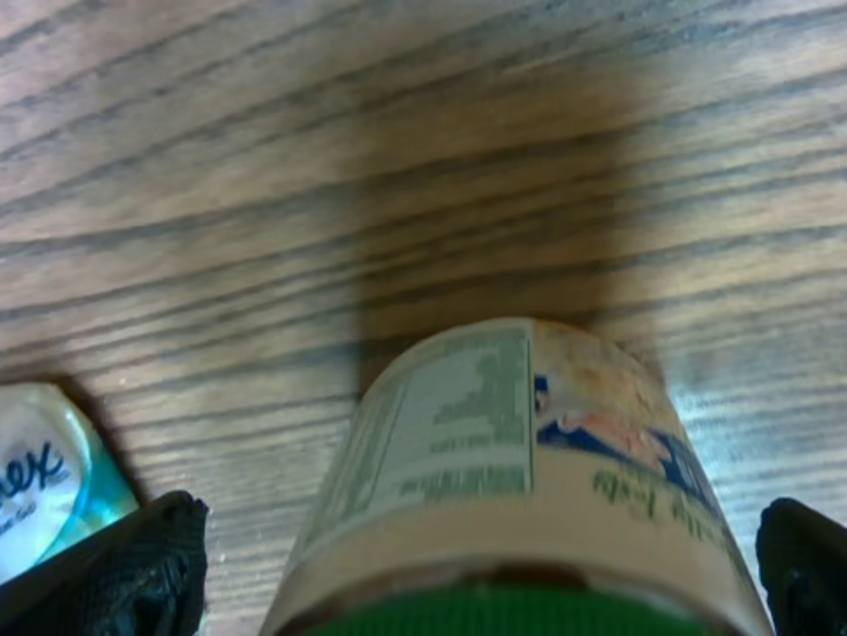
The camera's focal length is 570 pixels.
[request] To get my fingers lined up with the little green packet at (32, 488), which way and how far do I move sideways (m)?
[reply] left 0.084 metres
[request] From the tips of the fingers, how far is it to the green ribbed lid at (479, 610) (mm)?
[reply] about 43 millimetres
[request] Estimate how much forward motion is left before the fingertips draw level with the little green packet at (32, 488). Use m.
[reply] about 0.008 metres
